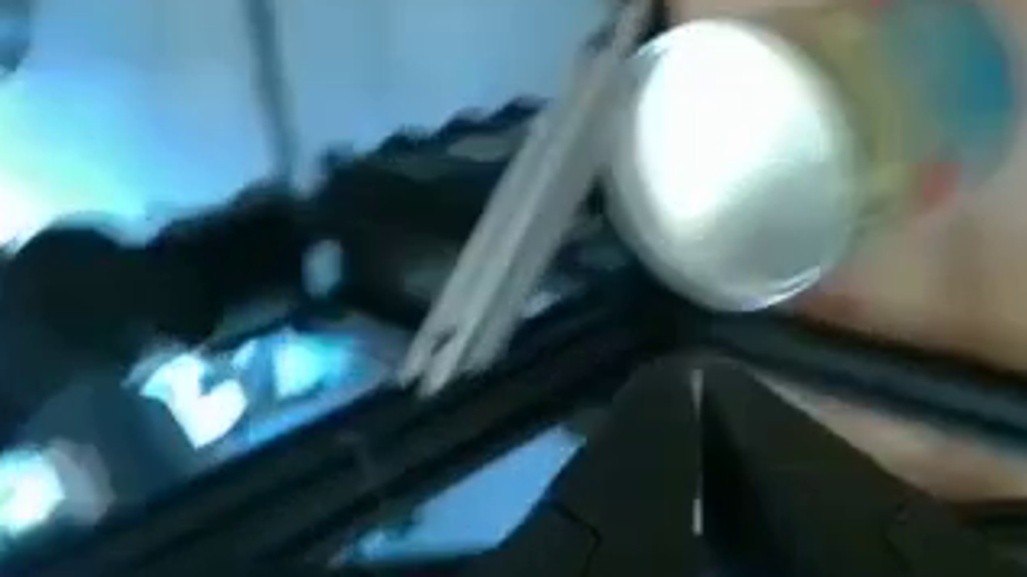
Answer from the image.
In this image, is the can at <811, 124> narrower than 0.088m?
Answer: yes
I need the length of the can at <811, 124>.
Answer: roughly 11.7cm
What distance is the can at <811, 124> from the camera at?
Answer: roughly 22.4cm
